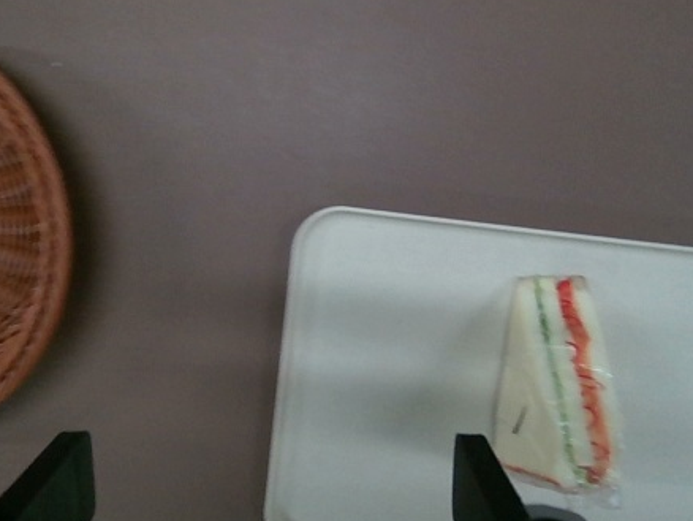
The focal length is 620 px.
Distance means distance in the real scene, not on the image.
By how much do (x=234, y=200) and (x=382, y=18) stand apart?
0.164 metres

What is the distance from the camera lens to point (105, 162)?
437 mm

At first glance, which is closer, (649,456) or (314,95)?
(314,95)

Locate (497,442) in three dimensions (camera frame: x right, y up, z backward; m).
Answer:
(0.110, -0.132, -0.454)

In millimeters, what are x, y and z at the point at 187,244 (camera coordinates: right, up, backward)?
(-116, 12, -444)

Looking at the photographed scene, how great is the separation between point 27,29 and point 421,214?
0.312 m

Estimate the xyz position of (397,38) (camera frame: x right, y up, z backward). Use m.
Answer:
(0.036, 0.154, -0.424)

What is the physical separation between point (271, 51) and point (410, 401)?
0.271m

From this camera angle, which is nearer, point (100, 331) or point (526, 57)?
point (526, 57)

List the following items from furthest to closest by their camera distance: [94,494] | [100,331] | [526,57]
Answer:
[100,331] → [526,57] → [94,494]

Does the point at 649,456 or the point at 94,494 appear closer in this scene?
the point at 94,494

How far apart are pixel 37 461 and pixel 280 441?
346 mm

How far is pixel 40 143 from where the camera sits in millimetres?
379

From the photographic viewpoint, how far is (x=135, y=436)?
1.521ft

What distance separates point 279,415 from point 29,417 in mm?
193

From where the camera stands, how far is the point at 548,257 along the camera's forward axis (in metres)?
0.441

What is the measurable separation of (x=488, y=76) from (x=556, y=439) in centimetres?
24.8

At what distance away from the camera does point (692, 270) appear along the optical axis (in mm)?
441

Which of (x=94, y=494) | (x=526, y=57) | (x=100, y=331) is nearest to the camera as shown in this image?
(x=94, y=494)

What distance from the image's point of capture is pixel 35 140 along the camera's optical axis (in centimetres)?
37.9

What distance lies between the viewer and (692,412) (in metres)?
0.453

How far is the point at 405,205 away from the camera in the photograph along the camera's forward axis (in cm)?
43.9

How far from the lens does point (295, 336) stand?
1.475 feet
